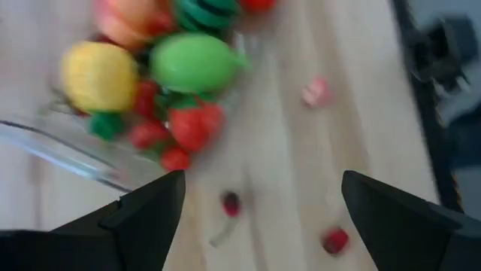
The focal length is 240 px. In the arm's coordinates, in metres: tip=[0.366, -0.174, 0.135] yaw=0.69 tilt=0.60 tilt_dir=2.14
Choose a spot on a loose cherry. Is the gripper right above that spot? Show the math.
Loose cherry: at (231, 202)
Going straight down, the gripper lands at: (243, 190)
Gap right in the image ≈ -0.011 m
Gap up in the image ≈ -0.012 m
Image right, in the arm's axes = (cos(yaw), sin(yaw)) = (cos(0.69), sin(0.69)) = (0.771, 0.637)
Image up, in the arm's axes = (-sin(yaw), cos(yaw)) = (-0.637, 0.771)
Move = gap right × image right + gap up × image up = -0.011 × (0.771, 0.637) + (-0.012) × (-0.637, 0.771) = (-0.001, -0.016) m
New position = tip + move = (0.366, -0.174) + (-0.001, -0.016) = (0.365, -0.190) m
Distance to move = √((-0.001)² + (-0.016)²) = 0.016 m
Lined up (within 0.02 m)? 0.016 < 0.02, so yes
